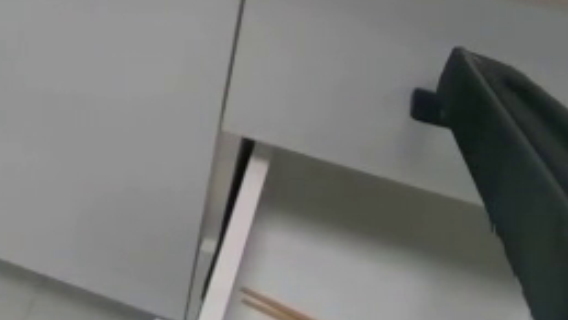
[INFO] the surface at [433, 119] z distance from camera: 48.5 cm
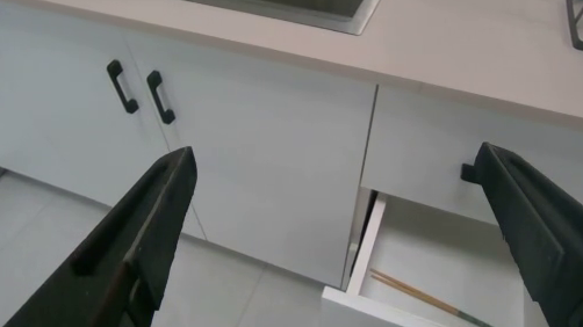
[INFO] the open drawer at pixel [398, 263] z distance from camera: 63.6 cm
